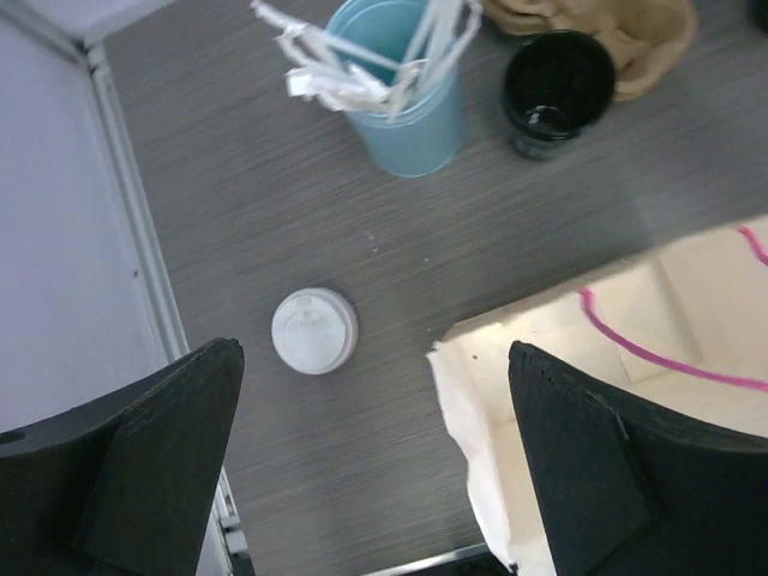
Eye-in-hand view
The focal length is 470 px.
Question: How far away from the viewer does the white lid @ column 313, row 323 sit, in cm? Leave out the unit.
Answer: 48.4

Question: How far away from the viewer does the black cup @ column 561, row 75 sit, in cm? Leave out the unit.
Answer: 42.4

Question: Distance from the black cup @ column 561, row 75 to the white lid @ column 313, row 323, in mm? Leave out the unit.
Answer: 332

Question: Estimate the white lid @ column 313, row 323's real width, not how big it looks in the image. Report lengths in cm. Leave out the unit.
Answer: 8.8

